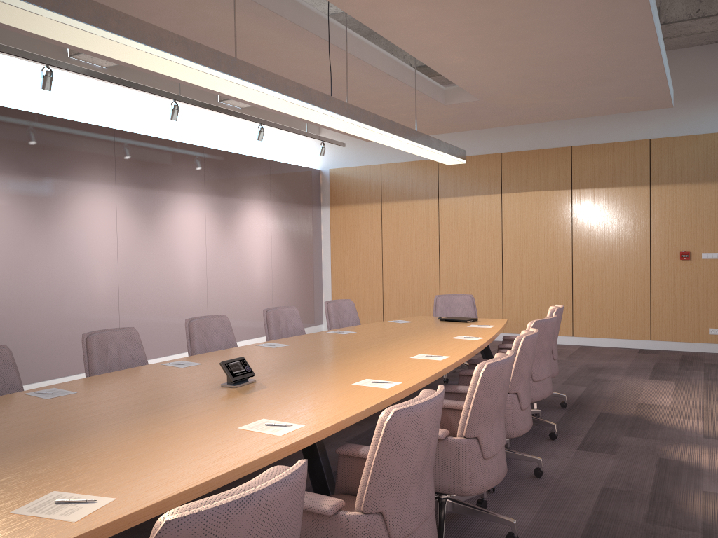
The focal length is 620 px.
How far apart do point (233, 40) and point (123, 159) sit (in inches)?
142

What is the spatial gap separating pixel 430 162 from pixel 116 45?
8246 millimetres

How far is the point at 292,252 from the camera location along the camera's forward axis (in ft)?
35.7

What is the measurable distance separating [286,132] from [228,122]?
158cm

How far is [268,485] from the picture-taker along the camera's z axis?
4.64 ft

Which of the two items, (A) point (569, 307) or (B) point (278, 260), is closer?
(A) point (569, 307)

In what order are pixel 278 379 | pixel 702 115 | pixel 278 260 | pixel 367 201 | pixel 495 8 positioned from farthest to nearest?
pixel 367 201 > pixel 278 260 > pixel 702 115 > pixel 495 8 > pixel 278 379

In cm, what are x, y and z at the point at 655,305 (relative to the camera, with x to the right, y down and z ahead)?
(428, 53, 897)

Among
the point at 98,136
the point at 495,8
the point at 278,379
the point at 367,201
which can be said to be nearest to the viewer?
the point at 278,379

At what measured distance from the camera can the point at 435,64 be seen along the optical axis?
5.40 m

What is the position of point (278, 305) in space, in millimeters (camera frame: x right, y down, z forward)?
(-1369, 622, 10510)

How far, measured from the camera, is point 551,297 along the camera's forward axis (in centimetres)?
968

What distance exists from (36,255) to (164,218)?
6.23ft

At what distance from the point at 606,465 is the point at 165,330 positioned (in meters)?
5.94

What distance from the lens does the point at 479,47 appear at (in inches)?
196

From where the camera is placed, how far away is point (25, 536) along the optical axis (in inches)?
63.9

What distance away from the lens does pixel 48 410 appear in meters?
2.95

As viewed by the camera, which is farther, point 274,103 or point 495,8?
point 495,8

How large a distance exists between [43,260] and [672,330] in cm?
824

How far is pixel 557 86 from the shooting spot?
6.18m

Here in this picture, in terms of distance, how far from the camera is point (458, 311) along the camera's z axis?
7.40 metres

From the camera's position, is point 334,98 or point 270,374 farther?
point 334,98

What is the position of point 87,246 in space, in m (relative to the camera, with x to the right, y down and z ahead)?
(-3.17, -0.26, 7.28)
